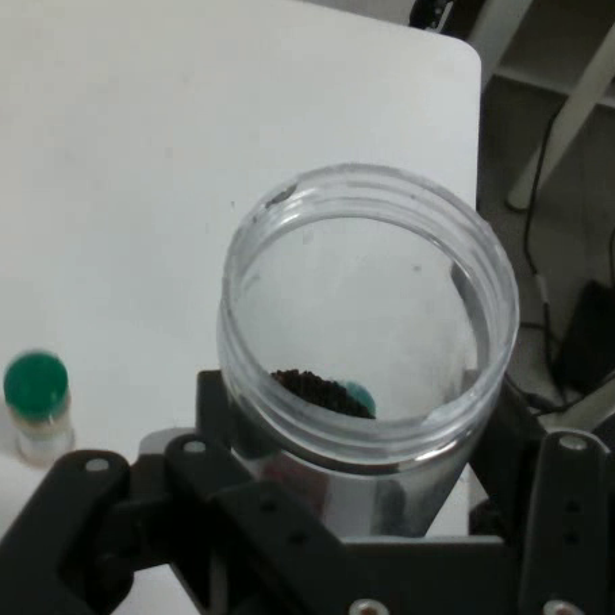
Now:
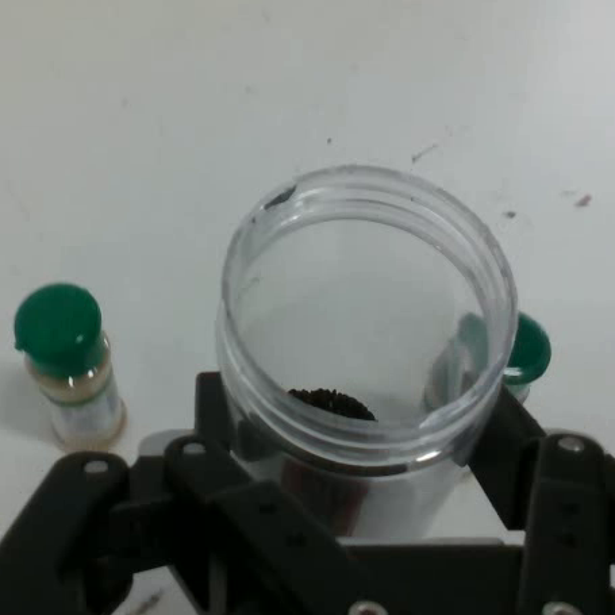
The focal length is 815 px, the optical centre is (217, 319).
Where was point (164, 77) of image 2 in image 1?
[101, 139]
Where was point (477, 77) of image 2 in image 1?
[353, 159]
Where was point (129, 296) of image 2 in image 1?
[74, 336]
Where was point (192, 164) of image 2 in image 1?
[125, 222]
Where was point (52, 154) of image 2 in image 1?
[7, 206]
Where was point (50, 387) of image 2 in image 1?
[23, 424]
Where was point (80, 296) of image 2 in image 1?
[52, 363]
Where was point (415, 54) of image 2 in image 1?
[306, 134]
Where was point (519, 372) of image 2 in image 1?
hidden
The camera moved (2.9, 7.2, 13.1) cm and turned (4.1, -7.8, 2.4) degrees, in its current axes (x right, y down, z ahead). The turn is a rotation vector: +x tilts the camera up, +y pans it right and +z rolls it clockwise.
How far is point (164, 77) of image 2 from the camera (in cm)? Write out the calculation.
Same point in image 1: (101, 139)
Lens distortion: small
Corrected for the turn = (101, 139) rotated by (-4.1, 7.8, -2.4) degrees = (207, 204)
Disparity in y = 204 - 77 = 127 px
Pixels from centre = 204 - 319 = -115 px
Depth = (focal length * move down - pixels from centre * move ahead) / disparity = (815 * 7.2 - (-115) * 13.1) / 127 = (5868 - (-1506.5)) / 127 = 7374.5 / 127 = 58.1 cm
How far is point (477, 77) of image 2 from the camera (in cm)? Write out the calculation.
Same point in image 1: (353, 159)
Lens distortion: small
Corrected for the turn = (353, 159) rotated by (-4.1, 7.8, -2.4) degrees = (462, 207)
Disparity in y = 207 - 77 = 130 px
Pixels from centre = 207 - 319 = -112 px
Depth = (focal length * move down - pixels from centre * move ahead) / disparity = (815 * 7.2 - (-112) * 13.1) / 130 = (5868 - (-1467.2)) / 130 = 7335.2 / 130 = 56.4 cm
